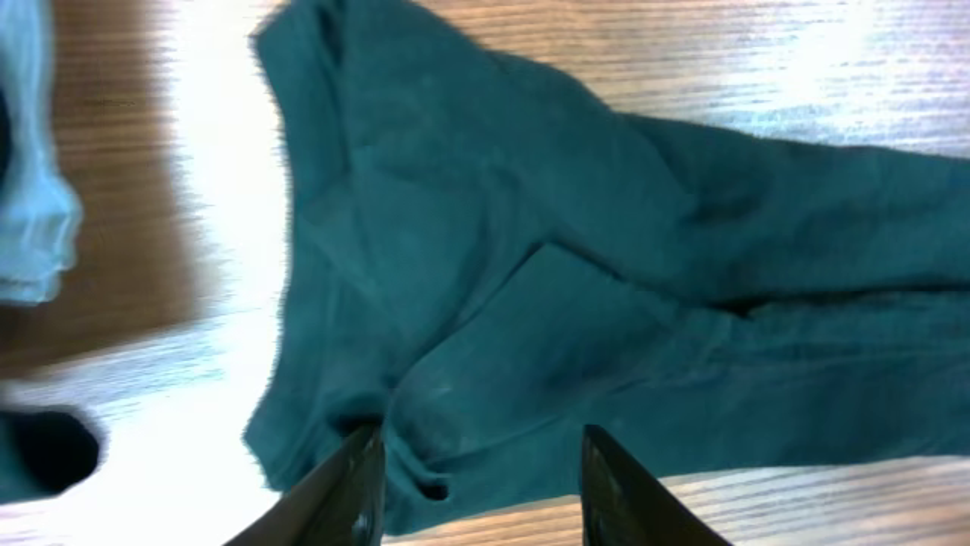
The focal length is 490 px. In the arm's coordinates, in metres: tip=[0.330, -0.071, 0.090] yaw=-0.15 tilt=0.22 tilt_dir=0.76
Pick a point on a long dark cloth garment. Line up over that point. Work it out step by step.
Long dark cloth garment: at (578, 264)
Going straight down, the gripper lands at: (447, 289)
Gap right in the picture ≈ 0.051 m
Gap up in the picture ≈ 0.008 m
Picture right, in the arm's axes = (cos(yaw), sin(yaw)) = (cos(-0.15), sin(-0.15)) = (0.989, -0.149)
Picture up, in the arm's axes = (-sin(yaw), cos(yaw)) = (0.149, 0.989)
Move = gap right · picture right + gap up · picture up = 0.051 · (0.989, -0.149) + 0.008 · (0.149, 0.989) = (0.052, 0.000) m
Target = tip + move = (0.330, -0.071) + (0.052, 0.000) = (0.382, -0.071) m
Distance to move = √(0.052² + 0.000²) = 0.052 m
Already lined up (within 0.02 m)? 0.052 ≥ 0.02, so no
